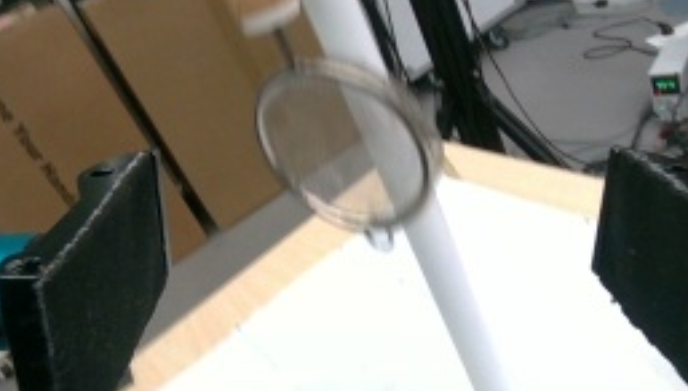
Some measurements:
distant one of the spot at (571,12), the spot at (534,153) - the spot at (571,12)
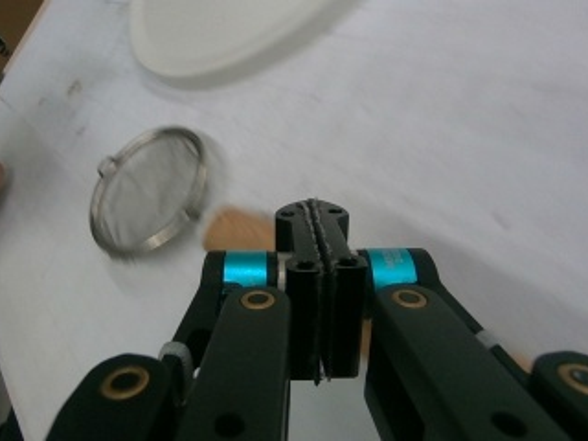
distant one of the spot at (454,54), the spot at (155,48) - the spot at (155,48)
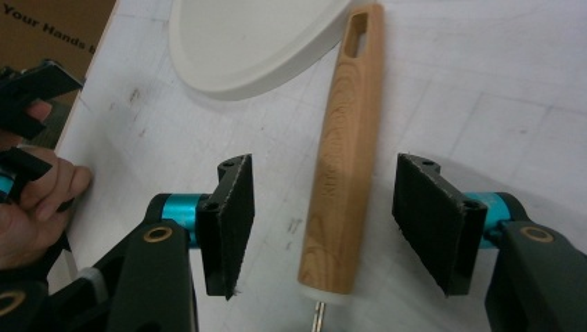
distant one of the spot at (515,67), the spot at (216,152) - the spot at (216,152)
